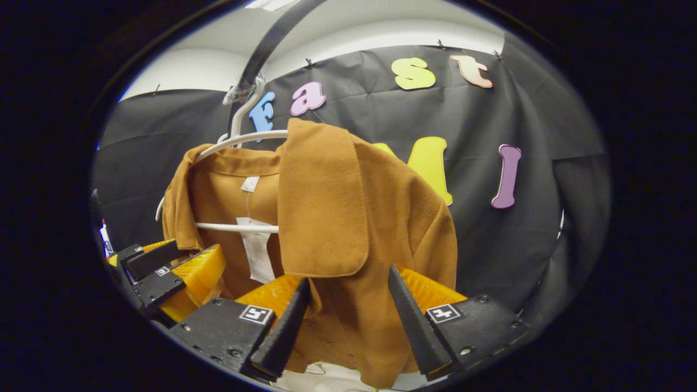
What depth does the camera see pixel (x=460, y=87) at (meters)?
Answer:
0.543 m
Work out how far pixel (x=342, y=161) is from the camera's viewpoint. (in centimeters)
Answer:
11.6 cm
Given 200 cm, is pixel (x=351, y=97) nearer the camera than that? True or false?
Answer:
True
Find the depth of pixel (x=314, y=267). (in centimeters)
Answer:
10.3 cm
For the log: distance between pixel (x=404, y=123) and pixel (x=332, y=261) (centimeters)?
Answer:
71.5 cm
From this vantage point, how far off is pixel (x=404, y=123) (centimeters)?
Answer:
64.2 cm
